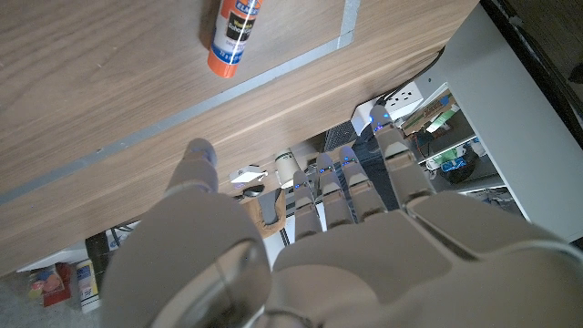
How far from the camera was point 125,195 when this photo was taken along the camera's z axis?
15.29 inches

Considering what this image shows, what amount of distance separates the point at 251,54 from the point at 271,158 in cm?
48.5

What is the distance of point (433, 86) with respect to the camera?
127.7cm

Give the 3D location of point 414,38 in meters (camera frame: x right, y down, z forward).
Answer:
(0.186, -0.190, 0.309)

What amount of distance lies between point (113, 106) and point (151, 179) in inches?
8.05

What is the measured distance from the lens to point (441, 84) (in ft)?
4.01

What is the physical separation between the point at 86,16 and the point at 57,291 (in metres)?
1.14

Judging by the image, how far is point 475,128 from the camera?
3.726 feet

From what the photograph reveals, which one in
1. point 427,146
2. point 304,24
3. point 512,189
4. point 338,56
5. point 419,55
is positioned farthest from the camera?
point 427,146

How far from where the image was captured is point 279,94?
29.8 centimetres

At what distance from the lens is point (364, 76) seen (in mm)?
350

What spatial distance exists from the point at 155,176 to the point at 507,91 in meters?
1.73

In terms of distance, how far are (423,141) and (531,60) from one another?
835 millimetres

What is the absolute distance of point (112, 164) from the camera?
28.8 cm

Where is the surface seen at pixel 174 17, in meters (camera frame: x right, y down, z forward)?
(-0.092, -0.112, 0.157)

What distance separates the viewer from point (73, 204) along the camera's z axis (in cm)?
34.2

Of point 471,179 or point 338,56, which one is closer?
point 338,56

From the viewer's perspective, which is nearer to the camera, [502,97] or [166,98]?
[166,98]

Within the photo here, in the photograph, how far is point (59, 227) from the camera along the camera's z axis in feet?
1.30

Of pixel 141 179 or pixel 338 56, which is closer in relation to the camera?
pixel 338 56

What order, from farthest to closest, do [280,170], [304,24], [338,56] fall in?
[280,170]
[338,56]
[304,24]

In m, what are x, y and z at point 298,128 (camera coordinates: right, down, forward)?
(0.013, -0.089, 0.434)

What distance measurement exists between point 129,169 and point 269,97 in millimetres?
242
